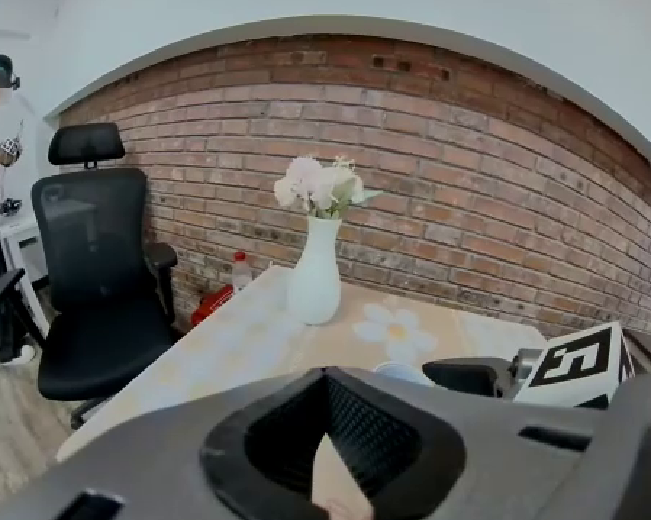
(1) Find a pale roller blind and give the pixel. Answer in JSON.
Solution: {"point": null}
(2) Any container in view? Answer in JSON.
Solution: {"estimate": true}
